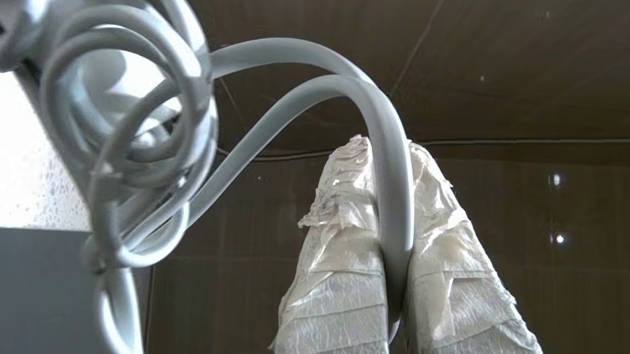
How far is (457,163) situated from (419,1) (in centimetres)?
80.3

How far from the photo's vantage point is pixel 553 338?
1.18 meters

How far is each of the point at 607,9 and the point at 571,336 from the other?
3.328 ft

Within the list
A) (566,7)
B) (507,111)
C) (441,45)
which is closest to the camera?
(566,7)

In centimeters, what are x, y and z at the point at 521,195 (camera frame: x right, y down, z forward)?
(61.0, 5.6, 124.2)

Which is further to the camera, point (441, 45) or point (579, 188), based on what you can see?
point (579, 188)

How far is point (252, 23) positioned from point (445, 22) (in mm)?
260

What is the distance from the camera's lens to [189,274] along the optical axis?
1.27m

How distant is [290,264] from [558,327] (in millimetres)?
791

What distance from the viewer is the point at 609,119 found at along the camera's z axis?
876 millimetres

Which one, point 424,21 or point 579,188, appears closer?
point 424,21

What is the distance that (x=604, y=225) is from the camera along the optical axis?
1.23 m

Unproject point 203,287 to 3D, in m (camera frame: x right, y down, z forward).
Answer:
(-0.314, 0.315, 1.261)

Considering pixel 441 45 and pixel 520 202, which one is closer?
pixel 441 45

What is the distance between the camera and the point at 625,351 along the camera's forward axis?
1.17 meters

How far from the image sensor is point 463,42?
0.61m

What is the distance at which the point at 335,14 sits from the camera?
0.57 metres

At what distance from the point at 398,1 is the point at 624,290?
1.18m

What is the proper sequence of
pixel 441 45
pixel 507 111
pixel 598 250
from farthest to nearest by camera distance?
pixel 598 250 → pixel 507 111 → pixel 441 45

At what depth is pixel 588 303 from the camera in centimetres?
119.6

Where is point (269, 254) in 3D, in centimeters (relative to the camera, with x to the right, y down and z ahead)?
(-12.8, 22.6, 126.6)

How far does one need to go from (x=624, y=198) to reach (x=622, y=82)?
2.328 ft

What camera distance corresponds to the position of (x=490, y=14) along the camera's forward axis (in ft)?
1.78
